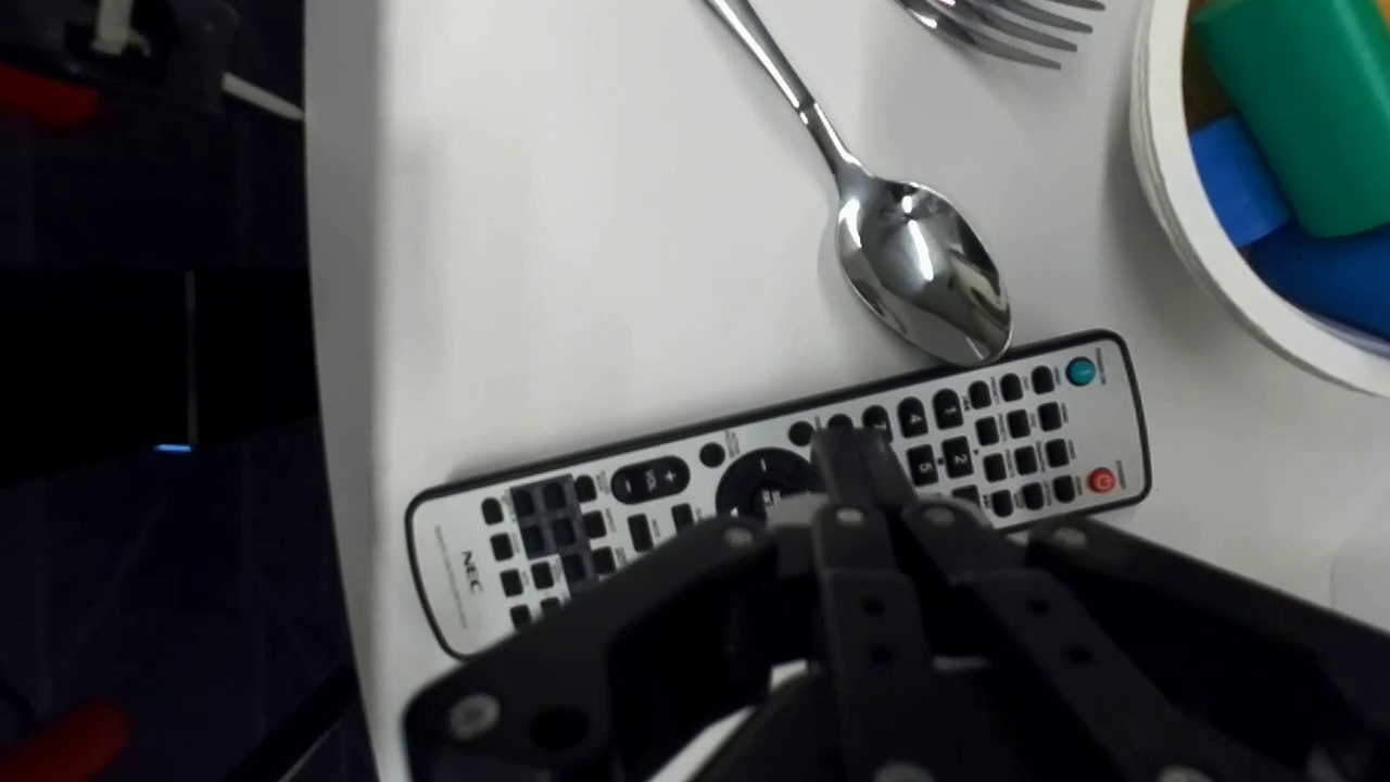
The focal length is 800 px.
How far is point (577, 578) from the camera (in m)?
0.224
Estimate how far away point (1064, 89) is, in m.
0.230
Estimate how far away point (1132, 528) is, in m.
0.244
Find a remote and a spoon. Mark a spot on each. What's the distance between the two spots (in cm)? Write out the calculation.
Remote: at (707, 479), depth ~ 22.2 cm
Spoon: at (924, 272), depth ~ 21.1 cm
Offset across the image ~ 8.0 cm
Depth offset = 22.2 - 21.1 = 1.1 cm
Total distance = sqrt(offset across the image**2 + depth offset**2) = sqrt(8.0**2 + 1.1**2) = 8.1 cm
